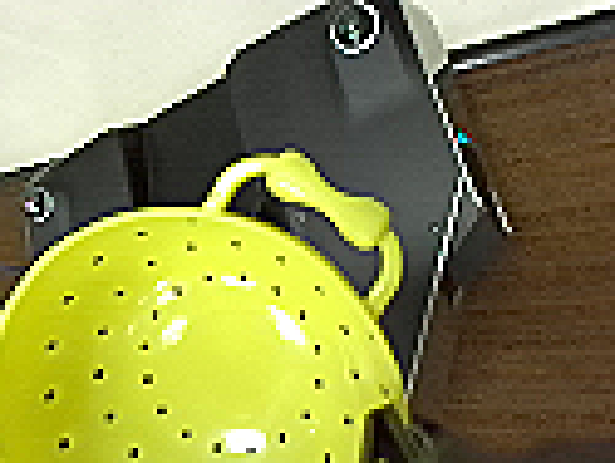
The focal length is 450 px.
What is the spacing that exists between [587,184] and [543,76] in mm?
166

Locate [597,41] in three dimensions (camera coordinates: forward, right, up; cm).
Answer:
(63.7, 43.0, 28.2)

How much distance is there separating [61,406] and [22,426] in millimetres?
11

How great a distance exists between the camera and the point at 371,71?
0.466 metres

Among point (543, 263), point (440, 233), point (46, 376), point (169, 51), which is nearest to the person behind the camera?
point (46, 376)

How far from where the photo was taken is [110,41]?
997 millimetres

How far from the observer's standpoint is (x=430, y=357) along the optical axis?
42.4 centimetres

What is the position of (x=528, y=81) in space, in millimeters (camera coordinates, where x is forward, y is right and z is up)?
(628, 321, 218)

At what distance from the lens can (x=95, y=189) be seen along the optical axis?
0.642 metres

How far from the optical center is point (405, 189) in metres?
0.442

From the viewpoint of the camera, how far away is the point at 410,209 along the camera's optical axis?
1.437 ft

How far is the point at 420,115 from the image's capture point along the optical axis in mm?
439

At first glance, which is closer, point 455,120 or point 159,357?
point 159,357

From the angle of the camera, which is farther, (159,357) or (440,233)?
(440,233)

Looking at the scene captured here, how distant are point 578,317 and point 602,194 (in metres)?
0.173

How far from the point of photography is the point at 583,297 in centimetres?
59.8

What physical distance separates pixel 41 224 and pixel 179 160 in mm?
239
